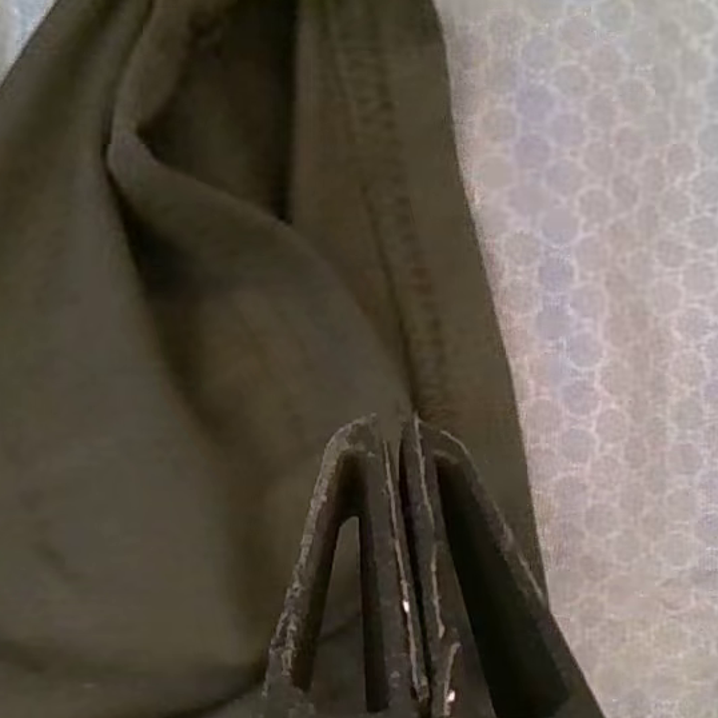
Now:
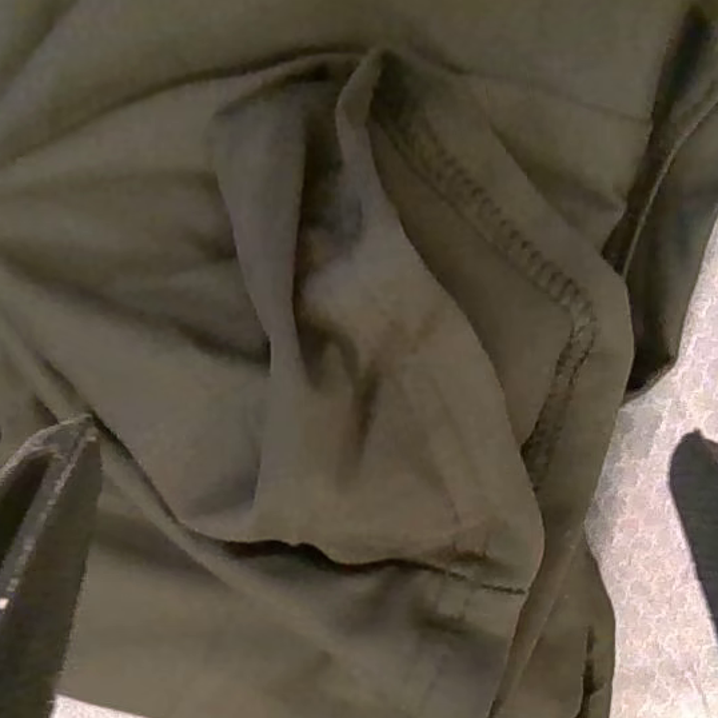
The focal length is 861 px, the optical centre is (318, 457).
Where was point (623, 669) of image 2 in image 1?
out of view
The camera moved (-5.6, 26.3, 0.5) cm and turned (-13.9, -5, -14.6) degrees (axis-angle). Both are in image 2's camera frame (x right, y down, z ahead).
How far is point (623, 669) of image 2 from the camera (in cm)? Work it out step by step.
In image 1: out of view, so can't triangulate
Depth by eye ≈ 26.2 cm
